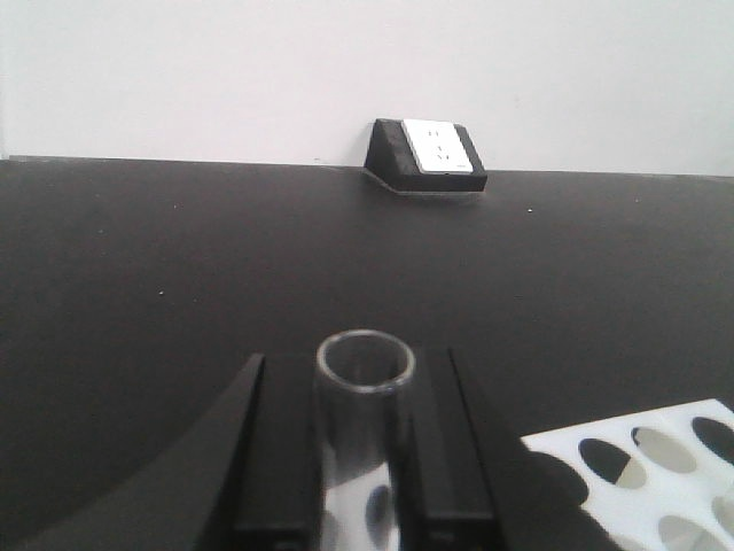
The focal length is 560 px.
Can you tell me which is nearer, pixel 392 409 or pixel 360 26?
pixel 392 409

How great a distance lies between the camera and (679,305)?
564mm

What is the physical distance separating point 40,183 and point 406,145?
420mm

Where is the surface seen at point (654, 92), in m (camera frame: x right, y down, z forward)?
(0.516, -0.274, 0.988)

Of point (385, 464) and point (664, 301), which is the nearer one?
point (385, 464)

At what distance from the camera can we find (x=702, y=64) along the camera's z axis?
1.015 meters

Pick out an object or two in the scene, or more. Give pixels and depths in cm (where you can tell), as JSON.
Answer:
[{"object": "slim clear tube", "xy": [364, 455]}, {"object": "black table", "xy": [172, 264], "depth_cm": 43.9}, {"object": "white rack", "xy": [642, 471], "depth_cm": 20.0}, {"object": "white socket", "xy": [436, 146], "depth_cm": 75.0}, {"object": "plain white wall", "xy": [228, 70], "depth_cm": 63.0}]

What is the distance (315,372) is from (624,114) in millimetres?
1027

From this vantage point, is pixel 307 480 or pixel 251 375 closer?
pixel 307 480

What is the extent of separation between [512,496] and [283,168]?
25.58 inches

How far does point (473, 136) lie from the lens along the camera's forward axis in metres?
0.844

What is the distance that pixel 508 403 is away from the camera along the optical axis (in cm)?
37.1

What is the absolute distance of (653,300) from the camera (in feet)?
1.849

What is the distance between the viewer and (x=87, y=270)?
1.338ft

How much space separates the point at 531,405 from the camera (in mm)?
373

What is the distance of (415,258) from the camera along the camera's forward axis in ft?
1.777

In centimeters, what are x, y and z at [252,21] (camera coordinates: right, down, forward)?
(-11.2, -24.9, 61.6)

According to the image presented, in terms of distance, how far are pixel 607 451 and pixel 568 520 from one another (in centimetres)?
15.7
